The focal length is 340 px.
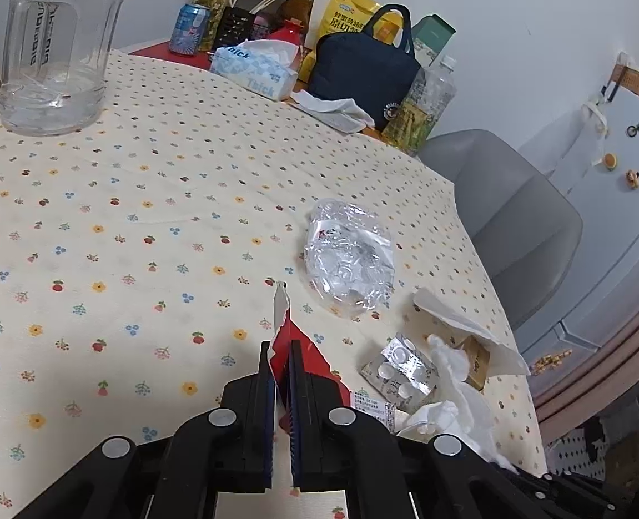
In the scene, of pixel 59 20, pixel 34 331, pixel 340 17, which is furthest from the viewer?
pixel 340 17

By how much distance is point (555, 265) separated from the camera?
581mm

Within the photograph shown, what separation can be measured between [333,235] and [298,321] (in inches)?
2.92

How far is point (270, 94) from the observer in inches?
20.47

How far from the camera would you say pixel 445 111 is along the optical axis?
1.01 m

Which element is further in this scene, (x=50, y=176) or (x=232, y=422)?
(x=50, y=176)

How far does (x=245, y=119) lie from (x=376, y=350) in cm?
34.5

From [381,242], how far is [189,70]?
0.46 meters

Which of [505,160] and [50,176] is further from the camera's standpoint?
[505,160]

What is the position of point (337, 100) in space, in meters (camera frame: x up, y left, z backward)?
(0.319, -0.044, -0.637)

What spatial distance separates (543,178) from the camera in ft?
2.30

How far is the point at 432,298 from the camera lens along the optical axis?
275mm

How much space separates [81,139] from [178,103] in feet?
0.55

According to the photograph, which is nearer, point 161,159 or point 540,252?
point 161,159

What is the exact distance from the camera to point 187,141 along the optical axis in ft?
1.06

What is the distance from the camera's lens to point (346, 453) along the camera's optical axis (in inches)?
2.80

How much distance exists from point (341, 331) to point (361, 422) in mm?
158

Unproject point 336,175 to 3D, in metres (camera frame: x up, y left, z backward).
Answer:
(0.105, -0.022, -0.421)

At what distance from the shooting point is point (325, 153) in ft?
1.51

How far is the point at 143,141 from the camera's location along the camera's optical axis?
28.5cm

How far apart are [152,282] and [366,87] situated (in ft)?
2.06

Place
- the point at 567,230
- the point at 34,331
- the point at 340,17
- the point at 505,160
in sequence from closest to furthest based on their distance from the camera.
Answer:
the point at 34,331
the point at 567,230
the point at 340,17
the point at 505,160

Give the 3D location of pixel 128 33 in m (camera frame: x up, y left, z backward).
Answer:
(0.716, 0.566, -0.765)
